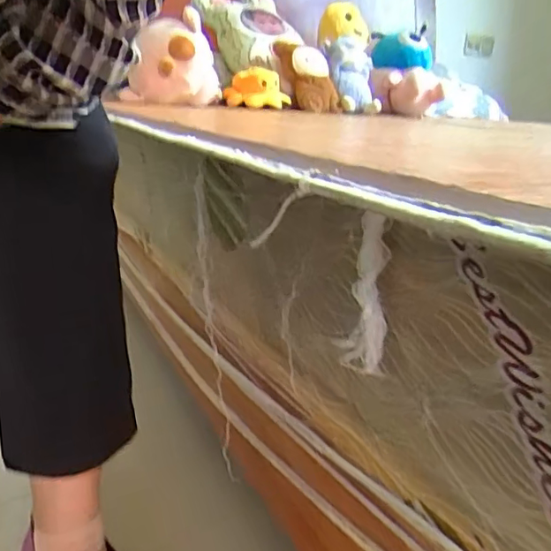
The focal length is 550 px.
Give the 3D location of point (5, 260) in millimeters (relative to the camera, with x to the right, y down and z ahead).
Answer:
(-215, -12, 441)

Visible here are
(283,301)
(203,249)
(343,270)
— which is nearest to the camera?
(343,270)

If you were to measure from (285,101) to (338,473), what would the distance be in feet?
4.077

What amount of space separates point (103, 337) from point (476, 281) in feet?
1.071

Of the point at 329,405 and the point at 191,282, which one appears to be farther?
the point at 191,282

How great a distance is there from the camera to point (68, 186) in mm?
422

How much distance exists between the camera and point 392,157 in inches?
58.16

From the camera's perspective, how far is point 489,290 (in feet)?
0.765

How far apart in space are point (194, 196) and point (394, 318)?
313mm

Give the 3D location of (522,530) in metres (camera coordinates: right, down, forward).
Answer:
(0.102, 0.106, 0.229)

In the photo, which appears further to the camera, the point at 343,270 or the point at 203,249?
the point at 203,249

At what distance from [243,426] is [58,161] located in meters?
0.264

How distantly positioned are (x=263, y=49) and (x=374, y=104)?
1.157ft

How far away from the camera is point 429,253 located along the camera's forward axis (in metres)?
0.267

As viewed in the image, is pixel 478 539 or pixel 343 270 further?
pixel 343 270

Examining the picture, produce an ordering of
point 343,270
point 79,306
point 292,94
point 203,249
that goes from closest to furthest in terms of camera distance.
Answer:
point 343,270 → point 79,306 → point 203,249 → point 292,94

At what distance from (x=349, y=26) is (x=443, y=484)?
1685 millimetres

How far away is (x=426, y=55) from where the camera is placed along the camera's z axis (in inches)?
68.36

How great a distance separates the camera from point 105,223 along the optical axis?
0.428 meters

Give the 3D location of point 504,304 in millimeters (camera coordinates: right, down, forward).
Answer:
(94, 12, 227)

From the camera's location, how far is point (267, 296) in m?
0.427

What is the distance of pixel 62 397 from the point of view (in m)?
0.472

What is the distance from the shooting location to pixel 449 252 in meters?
0.255
